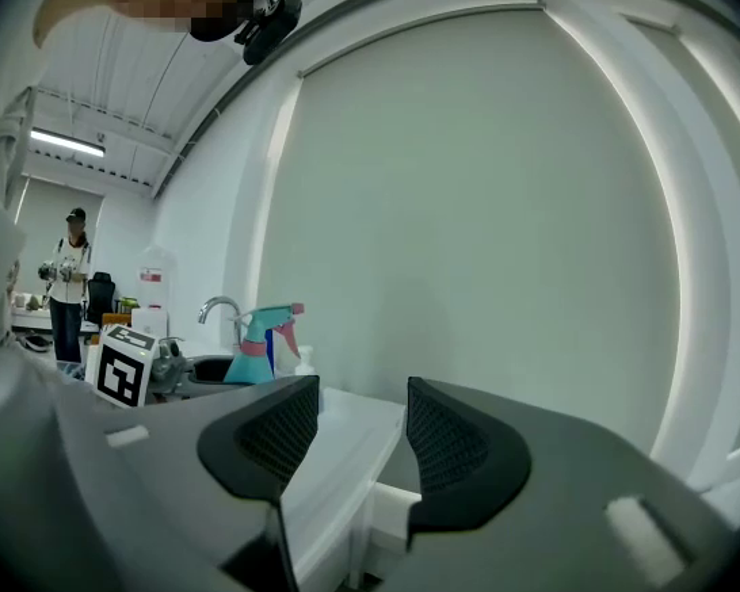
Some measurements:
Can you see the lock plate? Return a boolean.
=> false
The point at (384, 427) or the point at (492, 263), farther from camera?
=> the point at (492, 263)
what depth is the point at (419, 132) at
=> 55.3 centimeters
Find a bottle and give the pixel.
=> (259, 348)
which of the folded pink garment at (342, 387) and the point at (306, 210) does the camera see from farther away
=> I can't spot any folded pink garment.
